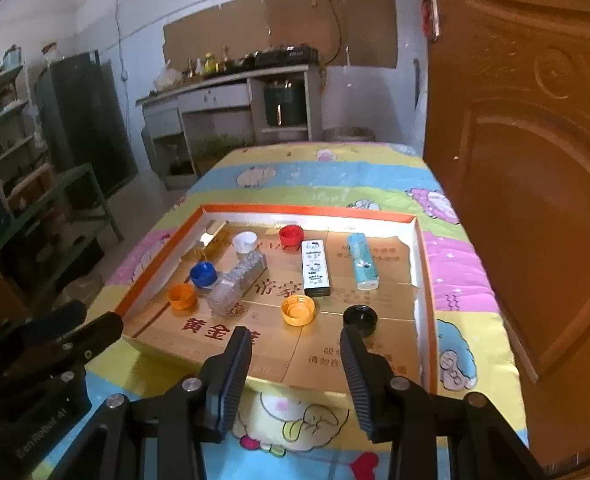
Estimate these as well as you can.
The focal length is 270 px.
- Camera-to-orange-rimmed cardboard tray located at 424,274 range? A rough figure will do. Answer in a sentence.
- From the lens, the orange-rimmed cardboard tray located at 424,274 is about 24 centimetres away.
- In the actual world, the surface at 322,471 is how far from the orange-rimmed cardboard tray located at 424,274? A rough figure will do. Answer in a sentence.
- As the crow flies, the surface at 322,471 to the orange-rimmed cardboard tray located at 424,274 is 20 centimetres.
- Which would the camera see as farther away: the orange cap located at 182,295 or the black cap located at 360,318? Answer in a sentence.
- Between the black cap located at 360,318 and the orange cap located at 182,295, the one that lies farther from the camera is the orange cap.
- Could you estimate how far the yellow cap located at 297,309 is from the camera? A rough figure will do. Answer in a sentence.
- The camera sees the yellow cap located at 297,309 at a depth of 24 centimetres.
- How far from the yellow cap located at 297,309 is the blue cap located at 203,274? A rough figure will do. Answer in a sentence.
- The blue cap located at 203,274 and the yellow cap located at 297,309 sit about 12 centimetres from each other.
- what is distance of the blue cap located at 203,274 to the camera
A rough figure will do. Answer in a sentence.
- The distance from the camera to the blue cap located at 203,274 is 28 centimetres.
